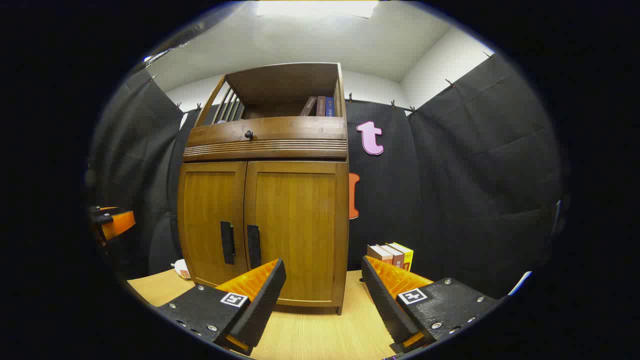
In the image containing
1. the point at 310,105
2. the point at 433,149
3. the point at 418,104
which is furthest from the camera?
the point at 418,104

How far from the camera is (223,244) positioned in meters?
0.391

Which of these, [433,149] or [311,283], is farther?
[433,149]

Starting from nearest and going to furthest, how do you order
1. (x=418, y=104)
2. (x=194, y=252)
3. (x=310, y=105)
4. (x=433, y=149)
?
(x=194, y=252) → (x=310, y=105) → (x=433, y=149) → (x=418, y=104)

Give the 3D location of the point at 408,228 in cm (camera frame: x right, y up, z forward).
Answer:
(63.7, -36.5, 99.7)

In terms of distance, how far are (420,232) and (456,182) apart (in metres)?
0.484

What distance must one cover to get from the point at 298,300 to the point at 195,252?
39.8 cm

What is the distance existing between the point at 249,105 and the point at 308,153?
784 millimetres

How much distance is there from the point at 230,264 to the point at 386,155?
3.922ft

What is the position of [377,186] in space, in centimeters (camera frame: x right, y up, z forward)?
(39.3, -2.2, 106.8)

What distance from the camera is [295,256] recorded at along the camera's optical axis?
0.400 meters

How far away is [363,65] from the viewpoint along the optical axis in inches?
64.97

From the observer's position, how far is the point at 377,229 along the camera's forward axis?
3.307 ft

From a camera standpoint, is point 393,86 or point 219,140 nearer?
point 219,140

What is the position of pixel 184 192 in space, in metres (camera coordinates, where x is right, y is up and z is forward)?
(-0.468, -0.034, 0.400)

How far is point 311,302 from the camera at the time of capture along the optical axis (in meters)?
0.379

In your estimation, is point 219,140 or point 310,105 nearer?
point 219,140

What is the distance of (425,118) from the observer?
1032mm

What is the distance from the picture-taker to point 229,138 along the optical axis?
444 mm

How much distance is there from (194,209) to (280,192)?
1.051ft

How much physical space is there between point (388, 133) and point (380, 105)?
1.186 feet

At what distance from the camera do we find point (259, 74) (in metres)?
0.583

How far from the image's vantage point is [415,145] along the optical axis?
1135 mm
